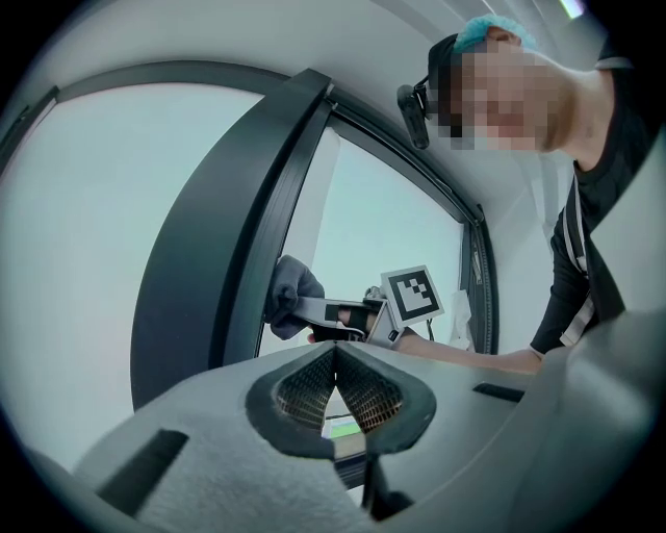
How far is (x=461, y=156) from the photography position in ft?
1.357

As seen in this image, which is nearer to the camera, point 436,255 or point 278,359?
point 278,359

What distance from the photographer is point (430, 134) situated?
0.380 m

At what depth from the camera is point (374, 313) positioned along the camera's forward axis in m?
0.172

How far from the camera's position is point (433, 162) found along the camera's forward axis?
427mm

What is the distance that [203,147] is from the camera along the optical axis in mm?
237

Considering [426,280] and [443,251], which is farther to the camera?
[443,251]

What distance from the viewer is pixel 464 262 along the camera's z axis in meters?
0.597

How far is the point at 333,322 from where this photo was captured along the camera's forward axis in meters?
0.177

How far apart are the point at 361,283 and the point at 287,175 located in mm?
301

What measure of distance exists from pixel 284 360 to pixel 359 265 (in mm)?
343

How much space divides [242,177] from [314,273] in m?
0.242

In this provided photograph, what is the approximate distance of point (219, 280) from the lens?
12.8cm

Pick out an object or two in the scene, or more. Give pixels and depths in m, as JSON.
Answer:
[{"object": "cloth", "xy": [290, 297], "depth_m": 0.185}]

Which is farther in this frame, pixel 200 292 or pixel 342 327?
pixel 342 327

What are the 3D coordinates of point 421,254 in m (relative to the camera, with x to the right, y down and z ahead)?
(0.311, -0.036, 0.501)

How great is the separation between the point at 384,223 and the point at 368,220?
0.186 ft

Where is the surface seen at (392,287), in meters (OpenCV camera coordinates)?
(0.069, 0.026, 0.172)
